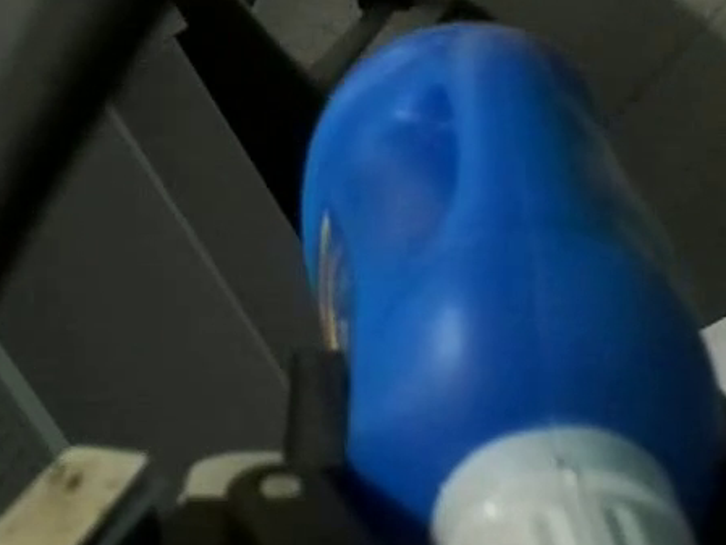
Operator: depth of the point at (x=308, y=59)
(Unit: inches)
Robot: 45.1 inches
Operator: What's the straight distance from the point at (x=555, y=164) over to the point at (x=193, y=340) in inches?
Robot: 15.3 inches
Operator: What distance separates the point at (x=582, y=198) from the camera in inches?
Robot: 5.7 inches
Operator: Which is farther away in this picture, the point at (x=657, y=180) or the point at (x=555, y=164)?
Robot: the point at (x=657, y=180)
